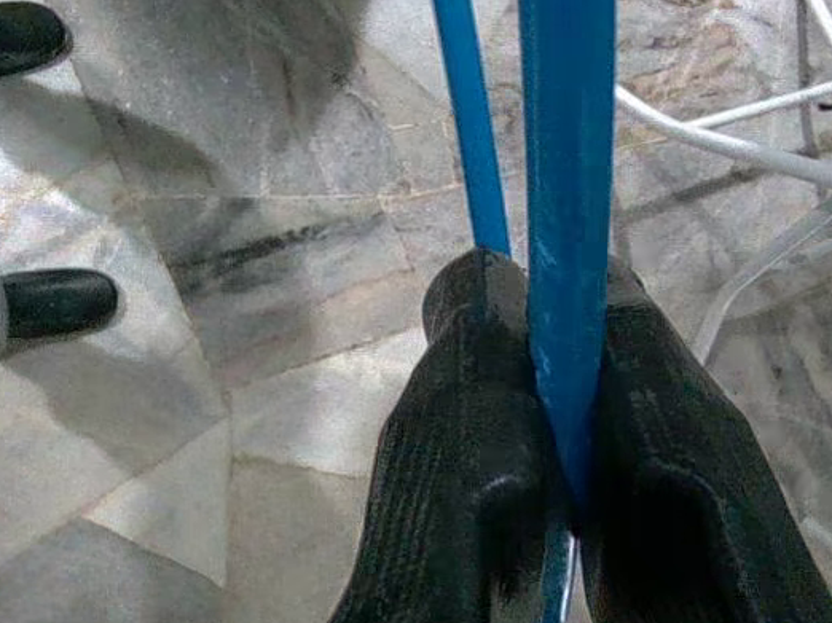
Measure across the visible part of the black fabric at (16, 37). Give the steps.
Actual size ≈ 6.4 cm
Endpoints: (12, 2), (21, 70)
Size in the image = √((21 - 12)² + (70 - 2)²) = 69 px
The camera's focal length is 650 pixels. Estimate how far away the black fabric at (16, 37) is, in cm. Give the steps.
Distance = focal length · actual size / size in the image = 650 · 6.4 / 69 = 60.3 cm
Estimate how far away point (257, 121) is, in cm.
73.5
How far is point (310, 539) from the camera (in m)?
0.747
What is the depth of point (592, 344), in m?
0.064
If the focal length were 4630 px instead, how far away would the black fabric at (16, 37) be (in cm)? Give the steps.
Distance = focal length · actual size / size in the image = 4630 · 6.4 / 69 = 429.4 cm
